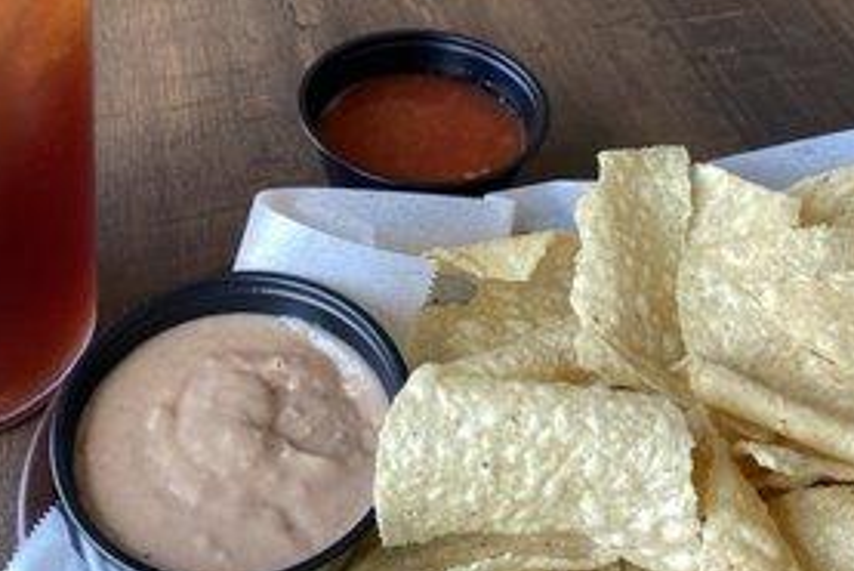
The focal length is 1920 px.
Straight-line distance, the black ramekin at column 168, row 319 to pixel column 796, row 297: 13.6 cm.
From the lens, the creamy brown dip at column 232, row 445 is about 38.6 cm away.
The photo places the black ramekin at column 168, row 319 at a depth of 41.5 cm.
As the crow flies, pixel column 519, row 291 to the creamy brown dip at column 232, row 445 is 8.4 cm.
